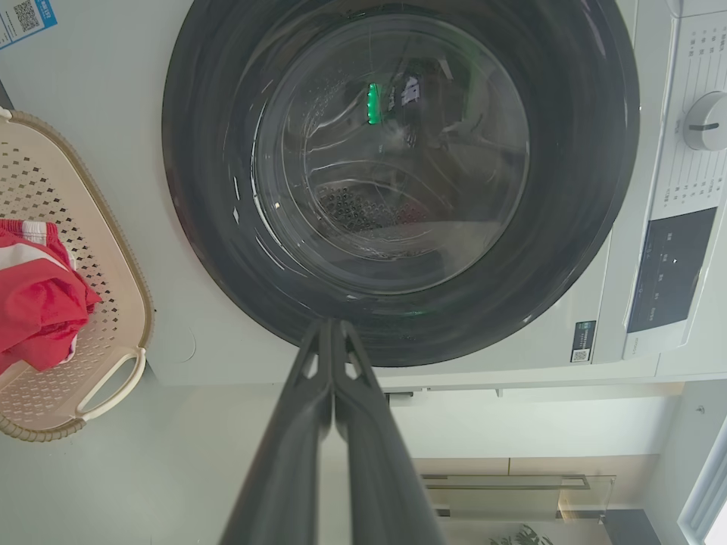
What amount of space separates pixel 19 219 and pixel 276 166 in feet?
0.975

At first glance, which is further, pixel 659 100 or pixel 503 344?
pixel 503 344

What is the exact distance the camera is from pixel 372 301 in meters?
0.481

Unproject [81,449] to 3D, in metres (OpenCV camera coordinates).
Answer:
(-0.427, 0.269, 0.501)

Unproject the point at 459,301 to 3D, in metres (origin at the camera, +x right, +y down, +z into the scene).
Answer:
(0.119, 0.037, 0.477)

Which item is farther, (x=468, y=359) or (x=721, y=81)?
(x=468, y=359)

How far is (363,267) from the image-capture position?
0.506 m

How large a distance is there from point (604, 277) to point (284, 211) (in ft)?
1.329

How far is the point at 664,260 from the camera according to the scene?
1.547 feet

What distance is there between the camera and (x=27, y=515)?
41.0cm

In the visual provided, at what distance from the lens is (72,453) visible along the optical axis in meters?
0.485

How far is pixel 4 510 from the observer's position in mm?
379

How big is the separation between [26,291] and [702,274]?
747 mm

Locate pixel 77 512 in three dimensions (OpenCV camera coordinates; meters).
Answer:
(-0.430, 0.364, 0.489)

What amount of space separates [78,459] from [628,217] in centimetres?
80.6

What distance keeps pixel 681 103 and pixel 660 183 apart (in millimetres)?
81

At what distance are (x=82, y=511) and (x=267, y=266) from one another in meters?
0.486

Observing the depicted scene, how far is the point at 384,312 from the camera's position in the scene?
485 millimetres

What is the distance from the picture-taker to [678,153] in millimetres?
417

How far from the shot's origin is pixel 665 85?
0.380 m
